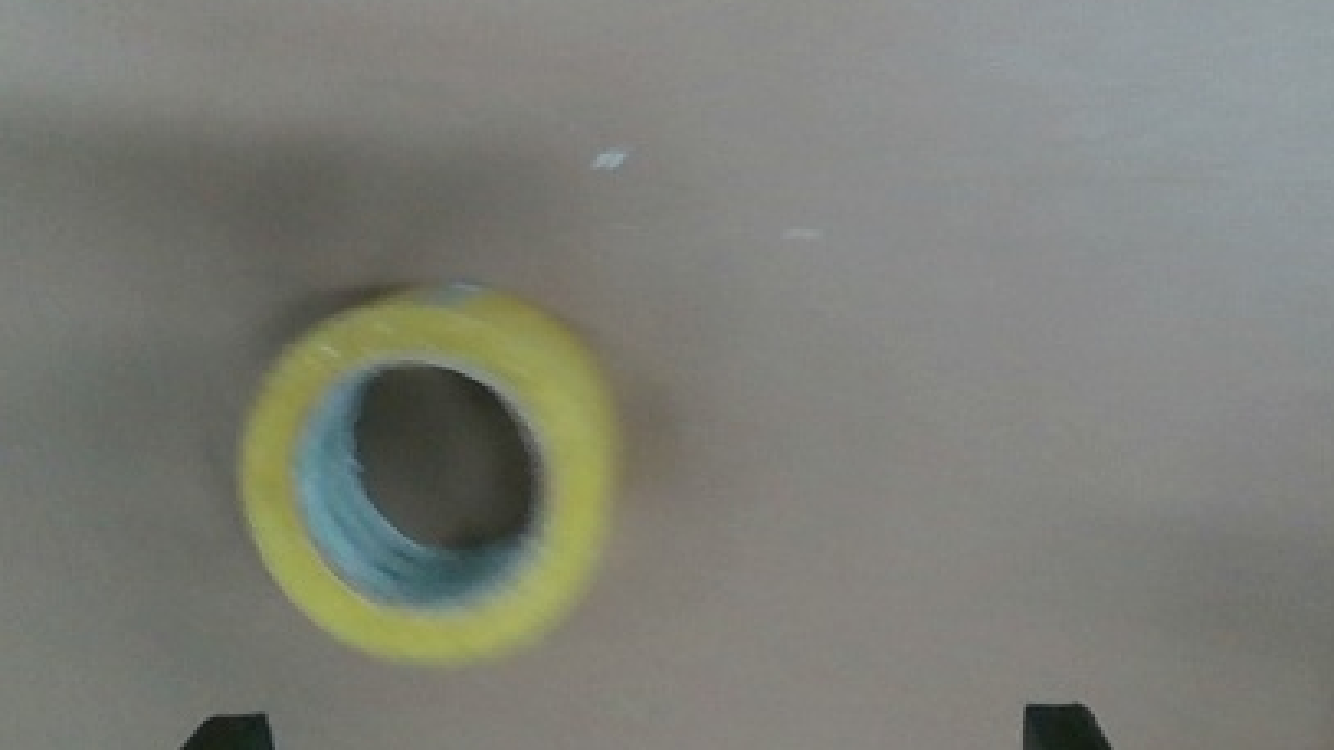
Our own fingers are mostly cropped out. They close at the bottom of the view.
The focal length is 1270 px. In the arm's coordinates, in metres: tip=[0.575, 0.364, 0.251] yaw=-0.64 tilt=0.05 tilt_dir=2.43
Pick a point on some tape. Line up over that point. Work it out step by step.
Tape: pixel (411, 600)
Spot straight below the gripper: (732, 367)
Offset right in the picture ≈ -0.099 m
Offset up in the picture ≈ -0.065 m
Picture right, in the arm's axes = (cos(yaw), sin(yaw)) = (cos(-0.64), sin(-0.64)) = (0.802, -0.597)
Picture up, in the arm's axes = (-sin(yaw), cos(yaw)) = (0.597, 0.802)
Move = offset right × picture right + offset up × picture up = -0.099 × (0.802, -0.597) + (-0.065) × (0.597, 0.802) = (-0.118, 0.007) m
Target = tip + move = (0.575, 0.364) + (-0.118, 0.007) = (0.457, 0.371) m
Length of the move = √((-0.118)² + 0.007²) = 0.118 m
Lined up before moving (within 0.02 m)? 0.118 ≥ 0.02, so no
